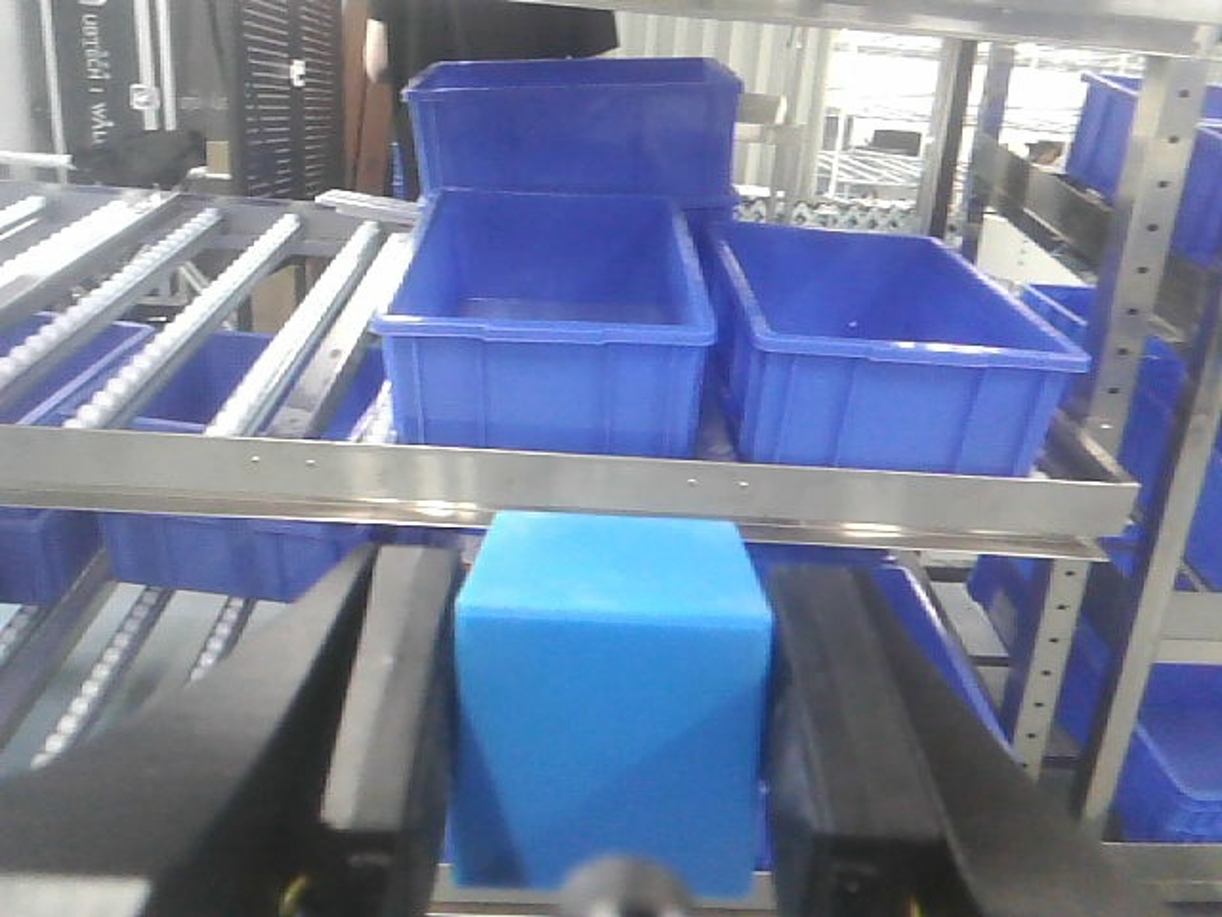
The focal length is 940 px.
<question>If only the left half of the picture were blacked out, would the large blue bin at (48,545) be mostly blacked out too?</question>
<answer>yes</answer>
<question>If told to leave out the narrower object, which of the top bin at (604,125) or the blue block at (613,635) would you keep?</question>
<answer>the top bin</answer>
